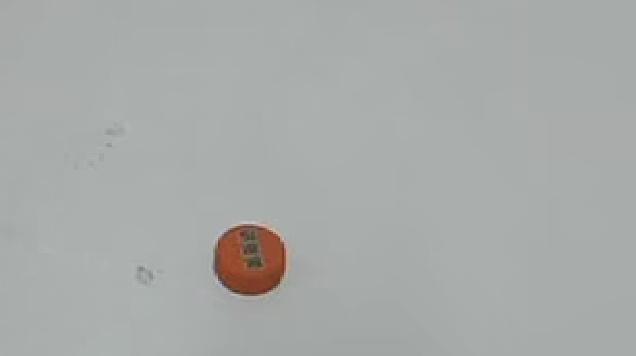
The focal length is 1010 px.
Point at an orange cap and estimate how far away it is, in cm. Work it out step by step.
Position in the image: (251, 253)
Endpoints: (250, 224), (250, 294)
Apparent size = 294 - 224 = 70 px
Actual size ≈ 3.0 cm
Depth = focal length · actual size / apparent size = 1010 · 3.0 / 70 = 43.3 cm
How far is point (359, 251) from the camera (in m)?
0.437
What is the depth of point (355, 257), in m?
0.435
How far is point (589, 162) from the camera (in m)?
0.484
